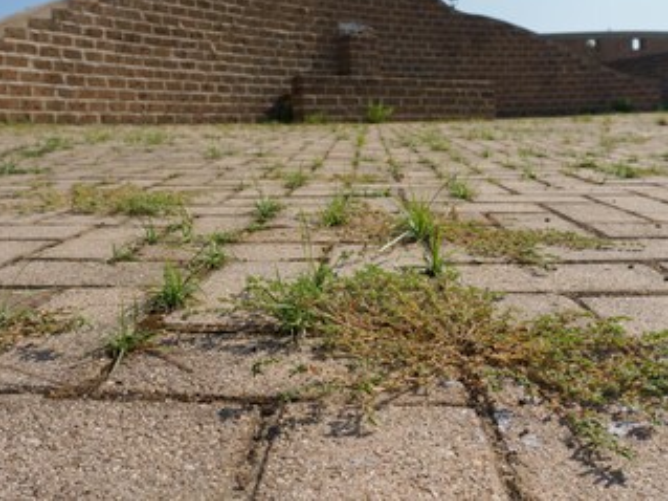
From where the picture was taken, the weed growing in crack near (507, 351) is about 17 inches away.
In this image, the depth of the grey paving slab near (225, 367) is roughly 17 inches.
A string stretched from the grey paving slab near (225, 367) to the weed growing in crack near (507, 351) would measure 6 inches.
